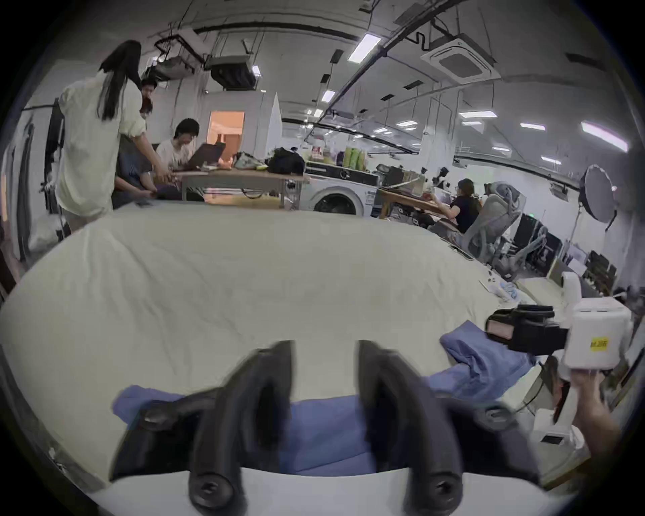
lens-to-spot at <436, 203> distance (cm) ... 152.3
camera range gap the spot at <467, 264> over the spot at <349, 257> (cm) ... 16.5
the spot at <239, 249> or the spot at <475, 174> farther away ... spot at <475, 174>
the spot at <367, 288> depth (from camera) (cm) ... 43.0
